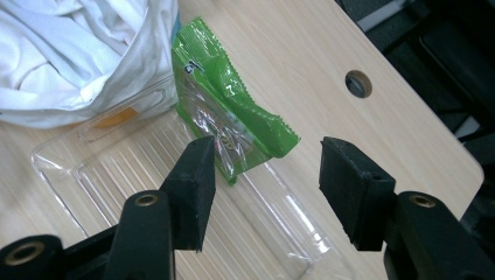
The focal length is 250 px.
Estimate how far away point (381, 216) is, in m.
0.075
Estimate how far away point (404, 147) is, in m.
0.382
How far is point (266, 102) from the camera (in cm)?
34.4
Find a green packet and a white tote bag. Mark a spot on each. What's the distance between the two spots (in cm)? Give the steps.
Green packet: at (218, 111), depth ≈ 18.6 cm
White tote bag: at (84, 48), depth ≈ 28.3 cm
Gap across the image ≈ 18.2 cm
Depth gap = 28.3 - 18.6 = 9.7 cm
Straight-line distance = sqrt(gap across the image^2 + depth gap^2) = sqrt(18.2^2 + 9.7^2) = 20.6 cm
